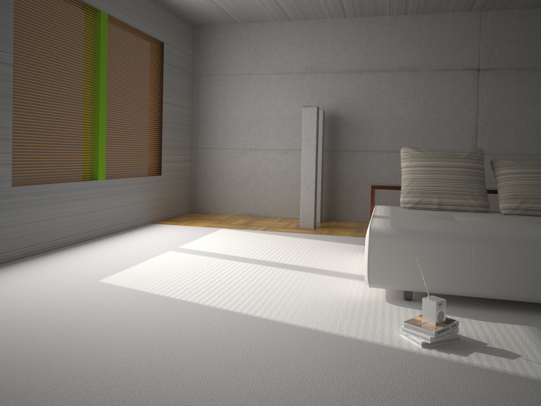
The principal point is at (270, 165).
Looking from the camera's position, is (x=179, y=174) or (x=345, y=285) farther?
(x=179, y=174)

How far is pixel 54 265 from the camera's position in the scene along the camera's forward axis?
13.3 ft

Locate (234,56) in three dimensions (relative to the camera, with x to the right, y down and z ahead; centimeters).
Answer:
(-59, -179, 767)

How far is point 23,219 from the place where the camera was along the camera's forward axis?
4273 mm

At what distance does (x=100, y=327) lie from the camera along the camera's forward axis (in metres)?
2.65

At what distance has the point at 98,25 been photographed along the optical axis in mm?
5329

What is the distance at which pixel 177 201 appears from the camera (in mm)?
7373

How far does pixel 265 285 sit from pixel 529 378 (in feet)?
6.17

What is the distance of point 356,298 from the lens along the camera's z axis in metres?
3.31

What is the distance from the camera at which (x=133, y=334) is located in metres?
2.55

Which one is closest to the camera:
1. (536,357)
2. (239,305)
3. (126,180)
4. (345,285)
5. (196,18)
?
(536,357)

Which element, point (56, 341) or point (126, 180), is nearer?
point (56, 341)

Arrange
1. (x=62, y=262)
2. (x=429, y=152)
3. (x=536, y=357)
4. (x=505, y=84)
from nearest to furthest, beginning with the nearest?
(x=536, y=357) < (x=62, y=262) < (x=429, y=152) < (x=505, y=84)

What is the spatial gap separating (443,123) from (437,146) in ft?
1.13

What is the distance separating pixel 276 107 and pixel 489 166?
3.30 metres

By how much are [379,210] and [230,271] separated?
1462 millimetres

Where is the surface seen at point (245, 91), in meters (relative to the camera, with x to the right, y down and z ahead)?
(-0.41, -1.22, 7.63)

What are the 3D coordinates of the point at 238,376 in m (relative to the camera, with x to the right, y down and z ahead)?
(-0.15, 0.95, 2.11)

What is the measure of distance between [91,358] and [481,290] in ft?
7.89

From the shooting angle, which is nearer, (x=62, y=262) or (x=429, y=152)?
(x=62, y=262)

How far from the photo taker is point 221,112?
7740 mm

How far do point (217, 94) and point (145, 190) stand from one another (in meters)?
2.19

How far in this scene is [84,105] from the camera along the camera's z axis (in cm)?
519
